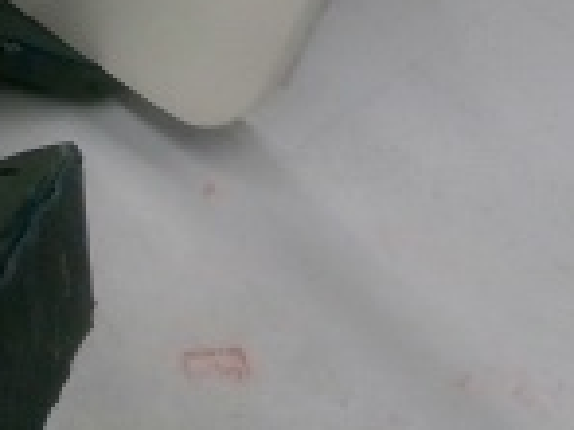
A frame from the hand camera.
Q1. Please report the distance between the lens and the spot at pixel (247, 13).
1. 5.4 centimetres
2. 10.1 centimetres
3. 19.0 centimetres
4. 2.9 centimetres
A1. 3

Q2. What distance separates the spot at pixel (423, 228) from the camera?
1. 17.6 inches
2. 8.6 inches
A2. 2

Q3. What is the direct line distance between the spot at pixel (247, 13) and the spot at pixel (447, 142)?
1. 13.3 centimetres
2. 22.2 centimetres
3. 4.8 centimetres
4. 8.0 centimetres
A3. 4

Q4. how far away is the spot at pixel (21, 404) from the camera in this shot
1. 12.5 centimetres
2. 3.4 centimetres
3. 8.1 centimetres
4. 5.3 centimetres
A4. 3

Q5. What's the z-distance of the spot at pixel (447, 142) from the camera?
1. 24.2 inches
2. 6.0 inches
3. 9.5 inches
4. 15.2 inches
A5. 3

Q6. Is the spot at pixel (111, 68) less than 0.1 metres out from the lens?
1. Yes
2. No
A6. 2

